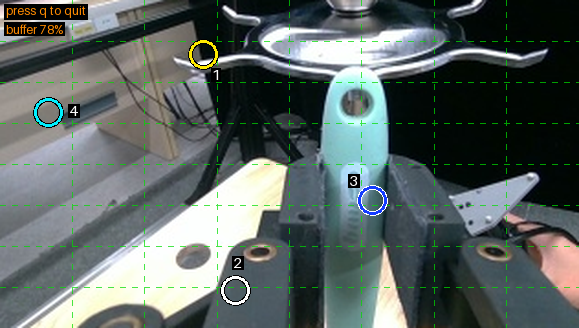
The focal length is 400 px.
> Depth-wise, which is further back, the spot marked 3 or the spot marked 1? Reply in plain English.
Probably the spot marked 1.
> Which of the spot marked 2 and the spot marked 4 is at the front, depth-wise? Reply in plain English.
Going with the spot marked 2.
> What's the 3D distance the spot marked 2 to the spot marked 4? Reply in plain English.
Close to 1.6 m.
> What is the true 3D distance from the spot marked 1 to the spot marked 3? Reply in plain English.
Somewhere around 1.7 m.
